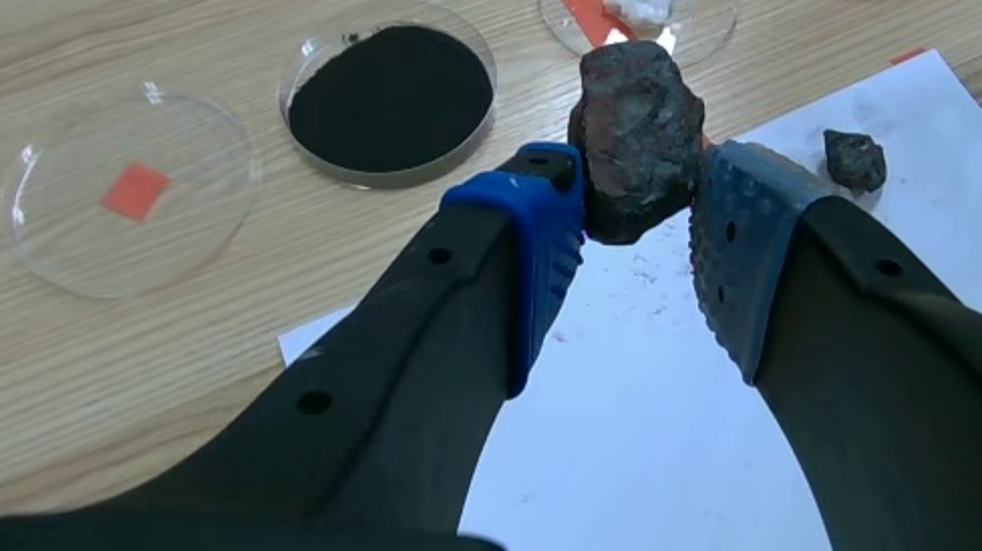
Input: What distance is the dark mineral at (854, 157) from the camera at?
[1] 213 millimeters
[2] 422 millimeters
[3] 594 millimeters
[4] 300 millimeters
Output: 4
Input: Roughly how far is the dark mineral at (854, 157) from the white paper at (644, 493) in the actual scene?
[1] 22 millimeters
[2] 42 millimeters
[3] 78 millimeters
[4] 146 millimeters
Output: 4
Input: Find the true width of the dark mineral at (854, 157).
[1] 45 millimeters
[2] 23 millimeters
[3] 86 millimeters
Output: 2
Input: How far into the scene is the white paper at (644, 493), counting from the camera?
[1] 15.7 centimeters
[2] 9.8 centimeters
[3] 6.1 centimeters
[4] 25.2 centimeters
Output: 4
